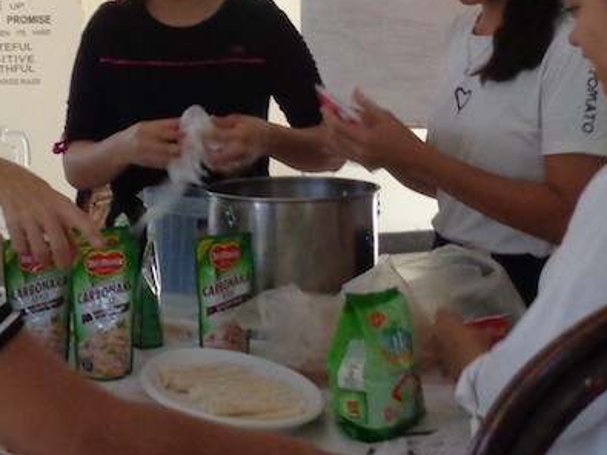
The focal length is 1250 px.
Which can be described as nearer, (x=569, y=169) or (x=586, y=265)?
(x=586, y=265)

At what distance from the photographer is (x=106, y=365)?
5.15 feet

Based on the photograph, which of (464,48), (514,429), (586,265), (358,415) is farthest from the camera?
(464,48)

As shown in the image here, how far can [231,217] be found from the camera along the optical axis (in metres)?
1.79

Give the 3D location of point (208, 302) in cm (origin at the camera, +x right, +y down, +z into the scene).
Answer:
(-13, 10, 164)

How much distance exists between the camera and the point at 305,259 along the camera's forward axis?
5.67ft

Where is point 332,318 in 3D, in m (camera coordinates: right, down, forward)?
(0.04, 0.12, 1.62)

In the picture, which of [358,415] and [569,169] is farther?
[569,169]

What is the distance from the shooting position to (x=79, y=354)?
1.57 m

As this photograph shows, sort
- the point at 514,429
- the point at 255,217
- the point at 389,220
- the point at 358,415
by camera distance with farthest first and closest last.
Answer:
1. the point at 389,220
2. the point at 255,217
3. the point at 358,415
4. the point at 514,429

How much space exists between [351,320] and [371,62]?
3.02 meters

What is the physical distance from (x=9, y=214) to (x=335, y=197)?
49 cm

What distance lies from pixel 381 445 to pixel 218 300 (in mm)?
372

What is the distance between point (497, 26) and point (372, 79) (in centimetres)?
217

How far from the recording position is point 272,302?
5.37 ft

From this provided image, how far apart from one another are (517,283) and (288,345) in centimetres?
62

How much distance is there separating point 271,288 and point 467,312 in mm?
270

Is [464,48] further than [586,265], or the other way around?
[464,48]

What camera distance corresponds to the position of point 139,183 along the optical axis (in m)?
2.53

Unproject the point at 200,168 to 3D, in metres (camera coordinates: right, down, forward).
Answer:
(-0.17, -0.10, 2.05)

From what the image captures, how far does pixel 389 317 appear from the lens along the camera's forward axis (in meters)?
1.37

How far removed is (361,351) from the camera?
1.37 m

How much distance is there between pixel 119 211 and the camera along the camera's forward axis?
251 cm
